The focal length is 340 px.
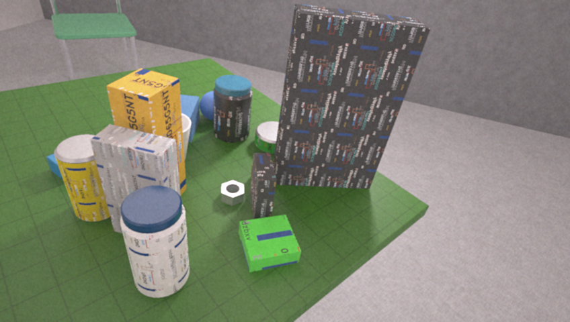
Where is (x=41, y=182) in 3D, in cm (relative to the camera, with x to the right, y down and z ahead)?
(-41.0, 3.7, 56.5)

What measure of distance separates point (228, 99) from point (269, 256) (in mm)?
329

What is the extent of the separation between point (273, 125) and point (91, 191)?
0.383 m

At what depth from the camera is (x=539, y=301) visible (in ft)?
4.748

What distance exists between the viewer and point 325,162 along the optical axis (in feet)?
2.012

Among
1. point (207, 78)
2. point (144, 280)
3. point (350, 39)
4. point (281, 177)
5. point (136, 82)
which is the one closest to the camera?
point (144, 280)

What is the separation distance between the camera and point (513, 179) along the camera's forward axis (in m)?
2.167

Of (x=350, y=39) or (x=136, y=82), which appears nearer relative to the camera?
(x=136, y=82)

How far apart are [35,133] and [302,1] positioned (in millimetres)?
2430

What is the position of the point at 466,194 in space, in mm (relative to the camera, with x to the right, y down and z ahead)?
(1066, 200, 1974)

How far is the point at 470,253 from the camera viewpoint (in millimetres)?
1612

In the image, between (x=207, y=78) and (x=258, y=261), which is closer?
(x=258, y=261)

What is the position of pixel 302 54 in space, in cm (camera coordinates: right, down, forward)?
(2.6, -15.5, 48.6)

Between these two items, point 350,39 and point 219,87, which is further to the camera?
point 219,87

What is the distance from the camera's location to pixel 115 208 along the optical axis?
47.3 centimetres

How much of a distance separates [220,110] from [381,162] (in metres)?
1.628

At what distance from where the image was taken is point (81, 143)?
0.469 metres

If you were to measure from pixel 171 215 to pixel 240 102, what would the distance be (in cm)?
35.2

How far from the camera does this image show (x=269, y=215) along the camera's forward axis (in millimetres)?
551

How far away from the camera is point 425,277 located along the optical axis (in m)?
1.470

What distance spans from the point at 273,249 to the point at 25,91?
0.723 m

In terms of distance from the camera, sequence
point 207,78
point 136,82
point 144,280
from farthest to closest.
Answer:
1. point 207,78
2. point 136,82
3. point 144,280

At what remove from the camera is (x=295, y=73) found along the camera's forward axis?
503 mm
